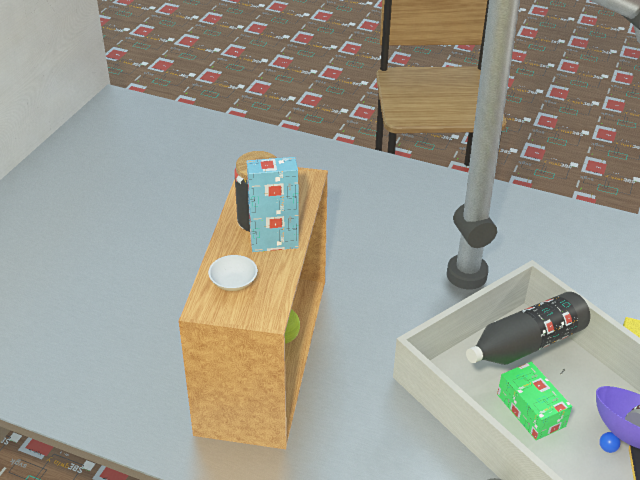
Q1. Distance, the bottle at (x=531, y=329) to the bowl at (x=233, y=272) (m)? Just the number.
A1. 0.61

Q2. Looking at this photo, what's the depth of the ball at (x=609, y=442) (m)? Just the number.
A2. 1.79

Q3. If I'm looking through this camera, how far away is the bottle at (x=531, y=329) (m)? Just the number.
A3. 1.86

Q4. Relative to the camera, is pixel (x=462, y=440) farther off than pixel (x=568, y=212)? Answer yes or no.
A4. no

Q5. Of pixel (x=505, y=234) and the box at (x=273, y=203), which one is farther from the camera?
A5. pixel (x=505, y=234)

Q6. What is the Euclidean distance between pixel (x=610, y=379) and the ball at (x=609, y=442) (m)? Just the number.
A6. 0.20

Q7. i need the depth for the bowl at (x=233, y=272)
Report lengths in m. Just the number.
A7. 1.71

